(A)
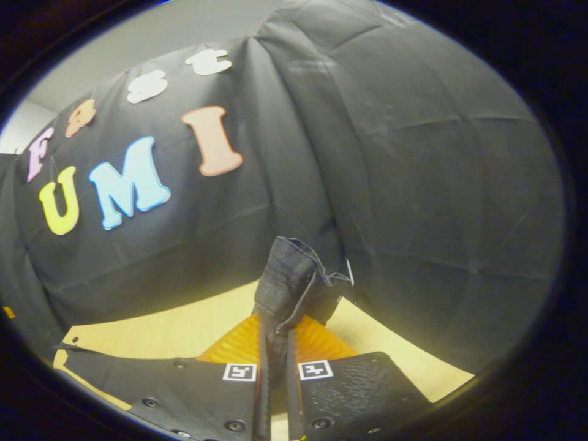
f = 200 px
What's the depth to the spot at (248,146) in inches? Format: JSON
{"result_in": 30.5}

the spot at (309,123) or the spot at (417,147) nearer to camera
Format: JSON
{"result": "spot at (417,147)"}

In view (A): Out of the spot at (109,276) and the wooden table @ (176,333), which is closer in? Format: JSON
{"result": "wooden table @ (176,333)"}

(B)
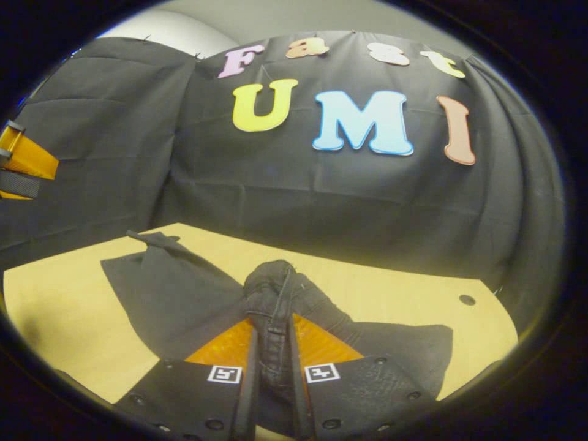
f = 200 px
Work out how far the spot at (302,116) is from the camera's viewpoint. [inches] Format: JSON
{"result_in": 30.2}

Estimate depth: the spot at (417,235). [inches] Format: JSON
{"result_in": 26.1}

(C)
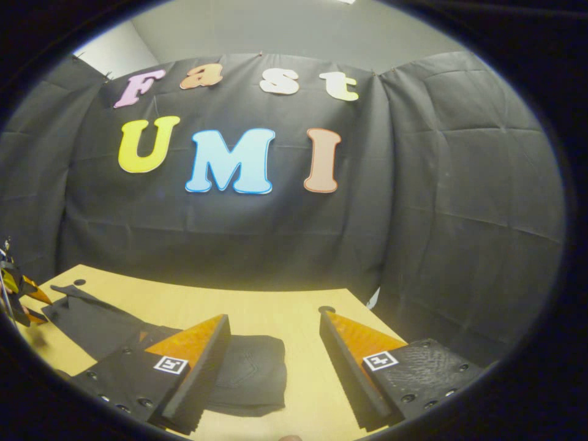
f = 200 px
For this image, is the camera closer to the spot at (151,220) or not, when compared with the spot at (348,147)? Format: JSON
{"result": true}

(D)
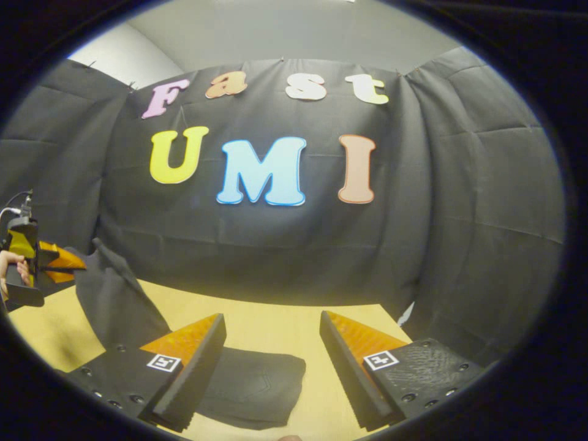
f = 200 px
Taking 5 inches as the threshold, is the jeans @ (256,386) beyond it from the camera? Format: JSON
{"result": true}

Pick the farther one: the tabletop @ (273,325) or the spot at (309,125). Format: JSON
{"result": "spot at (309,125)"}

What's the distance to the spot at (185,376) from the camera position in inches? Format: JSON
{"result_in": 2.0}

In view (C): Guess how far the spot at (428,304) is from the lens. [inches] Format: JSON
{"result_in": 23.4}

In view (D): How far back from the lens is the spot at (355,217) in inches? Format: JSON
{"result_in": 33.2}

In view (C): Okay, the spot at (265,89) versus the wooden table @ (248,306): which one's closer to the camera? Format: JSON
{"result": "wooden table @ (248,306)"}

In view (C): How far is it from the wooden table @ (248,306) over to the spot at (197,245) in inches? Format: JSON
{"result_in": 15.2}

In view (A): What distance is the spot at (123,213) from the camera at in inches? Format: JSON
{"result_in": 22.6}

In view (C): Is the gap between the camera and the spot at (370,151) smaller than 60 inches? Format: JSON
{"result": true}

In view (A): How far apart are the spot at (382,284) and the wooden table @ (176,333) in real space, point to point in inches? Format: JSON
{"result_in": 28.3}

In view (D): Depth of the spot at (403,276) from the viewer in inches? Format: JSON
{"result_in": 32.1}

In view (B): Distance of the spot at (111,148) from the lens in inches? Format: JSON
{"result_in": 28.2}

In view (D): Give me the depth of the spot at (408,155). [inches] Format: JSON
{"result_in": 32.3}

